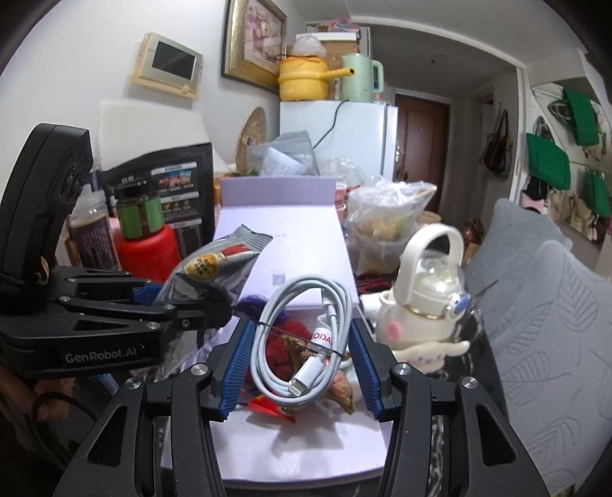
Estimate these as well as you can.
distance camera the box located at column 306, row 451 Estimated at 18.5 centimeters.
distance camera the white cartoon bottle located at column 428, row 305 Estimated at 20.3 centimeters.
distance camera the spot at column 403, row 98 Estimated at 276.4 centimeters.
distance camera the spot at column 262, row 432 Estimated at 20.2 centimeters.
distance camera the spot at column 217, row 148 Estimated at 67.7 centimeters.
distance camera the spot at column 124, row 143 Estimated at 35.2 centimeters.
